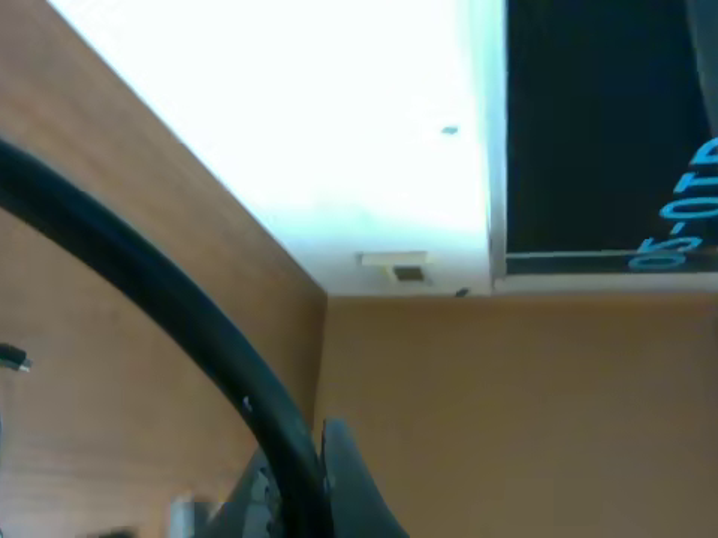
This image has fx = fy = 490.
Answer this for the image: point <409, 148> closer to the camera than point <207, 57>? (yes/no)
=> No
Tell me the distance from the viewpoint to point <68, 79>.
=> Depth: 43.8 cm.
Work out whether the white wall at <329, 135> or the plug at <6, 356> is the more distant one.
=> I'd go with the white wall.
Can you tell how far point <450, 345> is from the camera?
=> I'd say 102.9 cm.
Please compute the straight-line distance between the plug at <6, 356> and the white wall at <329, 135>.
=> About 40.4 cm apart.
